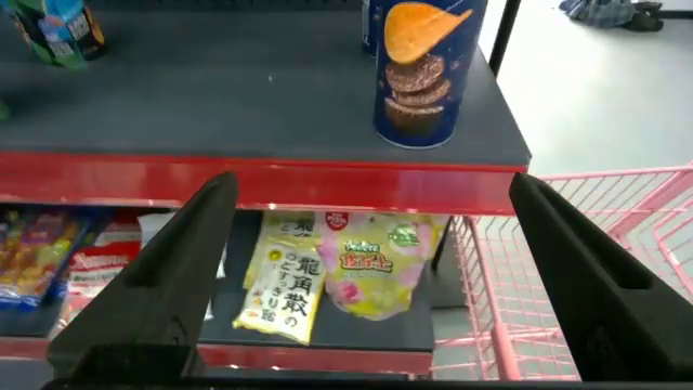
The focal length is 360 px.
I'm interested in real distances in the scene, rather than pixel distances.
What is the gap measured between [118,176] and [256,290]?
391 millimetres

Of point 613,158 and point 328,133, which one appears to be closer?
point 328,133

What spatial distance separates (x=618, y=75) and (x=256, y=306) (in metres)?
2.692

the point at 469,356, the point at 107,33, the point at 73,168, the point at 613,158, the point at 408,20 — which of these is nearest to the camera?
the point at 408,20

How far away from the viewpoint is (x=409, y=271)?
1.718 feet

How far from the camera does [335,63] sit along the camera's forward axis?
1.190 feet

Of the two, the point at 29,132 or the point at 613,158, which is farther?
the point at 613,158

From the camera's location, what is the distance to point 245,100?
0.313 meters

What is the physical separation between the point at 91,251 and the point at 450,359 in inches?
36.64

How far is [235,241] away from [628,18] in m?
3.417

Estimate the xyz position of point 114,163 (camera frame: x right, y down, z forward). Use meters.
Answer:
(-0.172, -0.026, 0.263)

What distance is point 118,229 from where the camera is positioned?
2.383ft

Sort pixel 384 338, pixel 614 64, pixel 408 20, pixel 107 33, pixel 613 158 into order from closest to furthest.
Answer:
1. pixel 408 20
2. pixel 107 33
3. pixel 384 338
4. pixel 613 158
5. pixel 614 64

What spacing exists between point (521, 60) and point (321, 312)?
2407 mm

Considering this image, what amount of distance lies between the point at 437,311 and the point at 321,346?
2.198 ft

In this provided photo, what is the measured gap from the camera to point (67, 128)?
28.8 cm

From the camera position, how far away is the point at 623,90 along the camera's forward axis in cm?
213.6

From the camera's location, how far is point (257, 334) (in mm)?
593

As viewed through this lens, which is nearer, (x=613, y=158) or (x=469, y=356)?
(x=469, y=356)

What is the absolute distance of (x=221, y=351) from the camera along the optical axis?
1.940ft

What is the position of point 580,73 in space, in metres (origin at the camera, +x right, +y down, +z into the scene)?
(1.517, -0.803, 2.265)

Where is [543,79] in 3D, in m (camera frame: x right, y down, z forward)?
(1.245, -0.743, 2.217)

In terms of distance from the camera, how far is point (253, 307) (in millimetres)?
599
